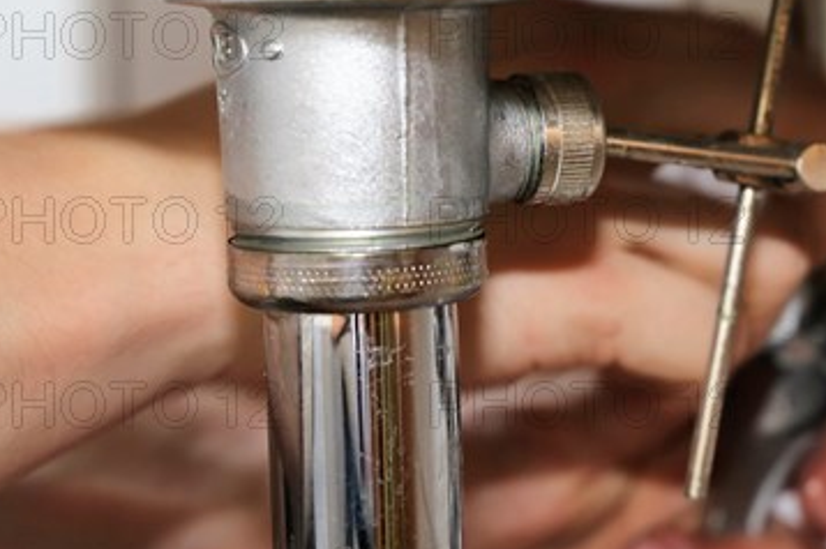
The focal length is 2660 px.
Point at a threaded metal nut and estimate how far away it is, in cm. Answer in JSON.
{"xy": [568, 139], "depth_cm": 44.6}
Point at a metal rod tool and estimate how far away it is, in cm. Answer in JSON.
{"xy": [746, 190], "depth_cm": 48.7}
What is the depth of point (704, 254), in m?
0.549
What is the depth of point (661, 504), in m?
0.623
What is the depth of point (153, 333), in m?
0.509
